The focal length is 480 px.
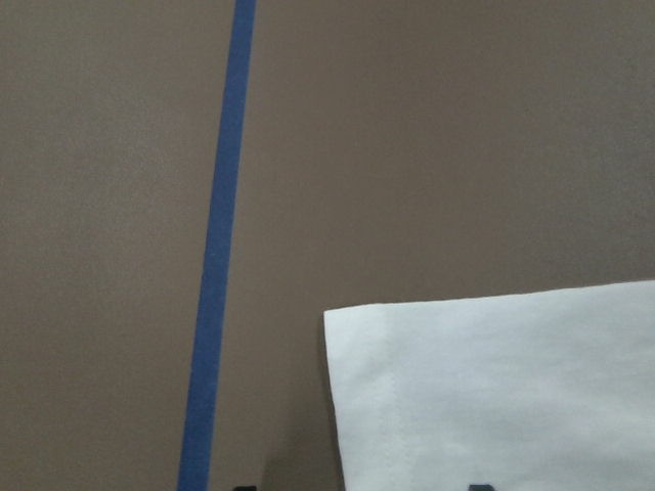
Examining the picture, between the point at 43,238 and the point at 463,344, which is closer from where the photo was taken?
the point at 463,344

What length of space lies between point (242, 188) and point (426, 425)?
0.111 meters

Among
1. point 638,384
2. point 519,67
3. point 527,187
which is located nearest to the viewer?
point 638,384

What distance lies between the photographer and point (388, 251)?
17.8 centimetres

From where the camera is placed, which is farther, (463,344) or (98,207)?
(98,207)

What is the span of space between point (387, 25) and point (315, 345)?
148 millimetres

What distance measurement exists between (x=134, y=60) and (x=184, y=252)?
101 millimetres

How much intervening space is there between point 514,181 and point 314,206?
0.078 m

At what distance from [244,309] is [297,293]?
0.020 m

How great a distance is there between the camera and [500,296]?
169mm

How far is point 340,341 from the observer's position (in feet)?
0.546

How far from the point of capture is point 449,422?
15.5 centimetres

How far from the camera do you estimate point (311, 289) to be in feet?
0.573

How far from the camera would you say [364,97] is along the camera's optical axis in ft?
0.667

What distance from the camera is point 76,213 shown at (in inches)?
7.57

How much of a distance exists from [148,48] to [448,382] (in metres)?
0.195

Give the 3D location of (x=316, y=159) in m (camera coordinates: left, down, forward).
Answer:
(0.005, -0.036, 0.194)

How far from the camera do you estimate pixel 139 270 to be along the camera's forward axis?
182 millimetres

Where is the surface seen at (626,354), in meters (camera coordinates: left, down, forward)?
(-0.100, 0.036, 0.159)

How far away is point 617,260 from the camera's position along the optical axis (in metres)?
0.171

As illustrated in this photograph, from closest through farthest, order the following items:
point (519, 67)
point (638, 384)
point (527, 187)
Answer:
point (638, 384)
point (527, 187)
point (519, 67)

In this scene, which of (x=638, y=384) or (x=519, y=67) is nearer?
(x=638, y=384)

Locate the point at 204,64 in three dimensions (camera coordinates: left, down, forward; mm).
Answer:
(56, -83, 215)
